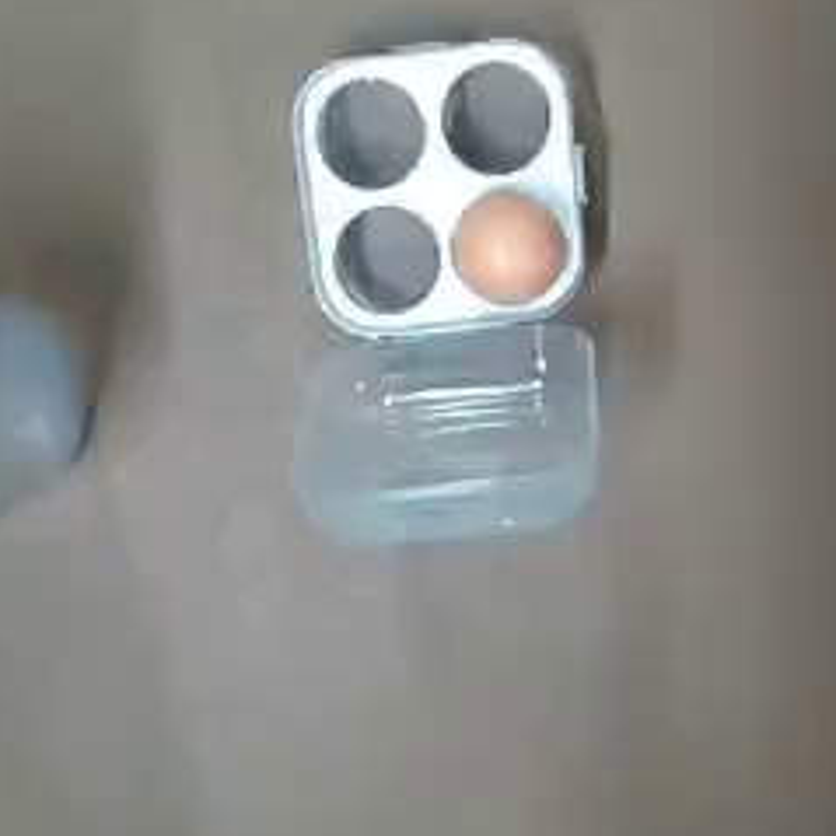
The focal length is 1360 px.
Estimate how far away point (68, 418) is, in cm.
54.9
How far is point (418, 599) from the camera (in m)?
0.574
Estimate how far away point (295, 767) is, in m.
0.596
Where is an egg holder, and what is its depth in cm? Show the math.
Pixel: (449, 428)
Opposite edges: (317, 300), (579, 286)
Apparent size = sqrt((579 - 317)^2 + (300 - 286)^2) = 262 px
Physical size ≈ 10.0 cm
Distance = focal length * physical size / apparent size = 1360 * 10.0 / 262 = 51.9 cm
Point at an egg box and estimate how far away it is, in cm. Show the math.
Pixel: (411, 131)
Opposite edges: (424, 45), (460, 330)
Apparent size = sqrt((460 - 424)^2 + (330 - 45)^2) = 287 px
Physical size ≈ 10.4 cm
Distance = focal length * physical size / apparent size = 1360 * 10.4 / 287 = 49.3 cm
